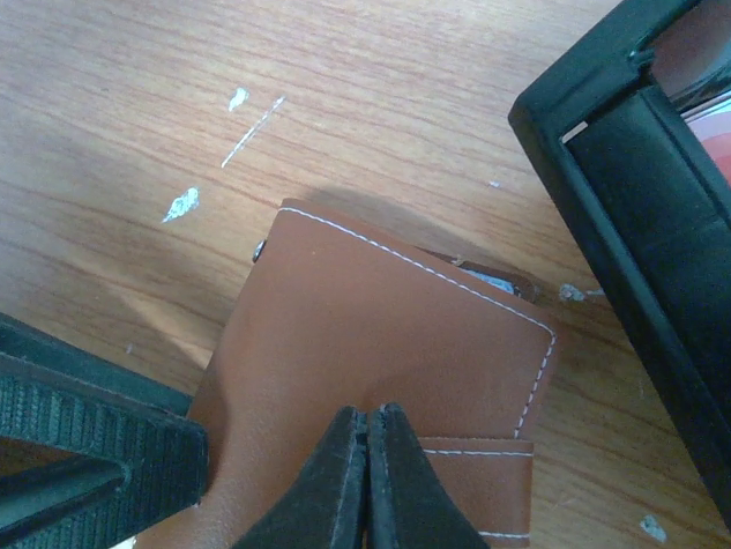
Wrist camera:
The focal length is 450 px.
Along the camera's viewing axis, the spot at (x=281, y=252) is 112 mm out.
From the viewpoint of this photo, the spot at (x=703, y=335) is 84 mm away.
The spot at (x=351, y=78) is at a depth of 143 mm.
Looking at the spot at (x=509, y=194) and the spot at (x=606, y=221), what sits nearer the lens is the spot at (x=606, y=221).
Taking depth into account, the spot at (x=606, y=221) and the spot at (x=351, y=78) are 90 mm apart.
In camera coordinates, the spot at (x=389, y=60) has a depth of 144 mm.
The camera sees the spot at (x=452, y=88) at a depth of 140 mm.
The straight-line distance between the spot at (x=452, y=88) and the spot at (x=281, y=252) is 76 mm.
